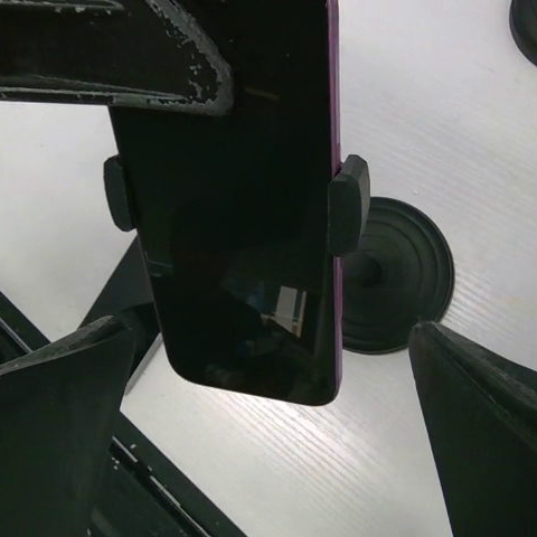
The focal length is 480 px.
1. Locate the phone relative to the gripper fingertips. Express the answer as x, y, z in millimeters on the camera axes x right, y down, z forward.
(-11, -45, -7)
